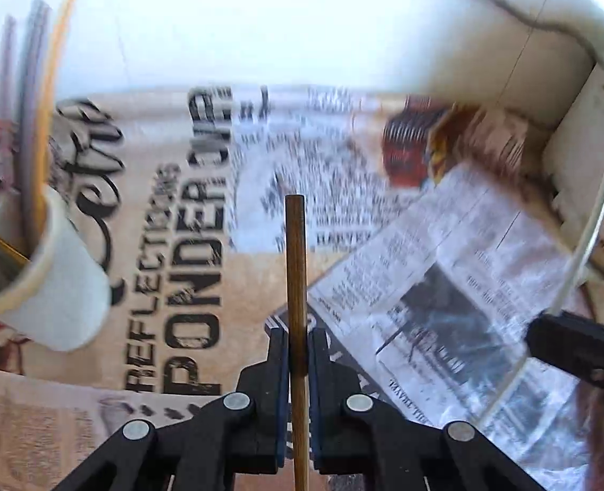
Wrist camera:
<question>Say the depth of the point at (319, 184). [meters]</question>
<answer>~0.30m</answer>
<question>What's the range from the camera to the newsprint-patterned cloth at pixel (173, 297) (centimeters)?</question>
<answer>~22cm</answer>
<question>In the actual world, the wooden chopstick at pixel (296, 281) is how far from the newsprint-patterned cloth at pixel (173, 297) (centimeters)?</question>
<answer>~15cm</answer>
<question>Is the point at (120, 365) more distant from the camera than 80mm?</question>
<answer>yes</answer>
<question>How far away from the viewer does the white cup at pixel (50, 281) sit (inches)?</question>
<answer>~5in</answer>
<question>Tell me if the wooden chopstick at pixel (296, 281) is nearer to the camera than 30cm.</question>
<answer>yes</answer>
